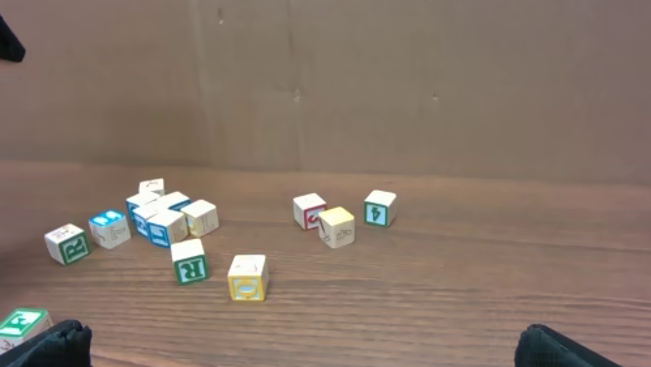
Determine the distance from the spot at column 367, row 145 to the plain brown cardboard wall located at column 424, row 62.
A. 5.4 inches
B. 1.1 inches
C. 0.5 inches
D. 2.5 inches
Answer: A
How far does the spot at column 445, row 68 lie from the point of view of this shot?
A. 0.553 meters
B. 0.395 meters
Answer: A
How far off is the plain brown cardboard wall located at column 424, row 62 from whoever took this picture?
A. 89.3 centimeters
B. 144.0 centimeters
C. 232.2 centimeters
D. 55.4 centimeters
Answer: D
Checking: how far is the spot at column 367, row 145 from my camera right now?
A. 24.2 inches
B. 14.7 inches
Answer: A
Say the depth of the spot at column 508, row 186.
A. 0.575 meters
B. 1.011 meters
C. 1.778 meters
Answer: A
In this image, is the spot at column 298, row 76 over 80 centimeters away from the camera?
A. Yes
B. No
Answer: B
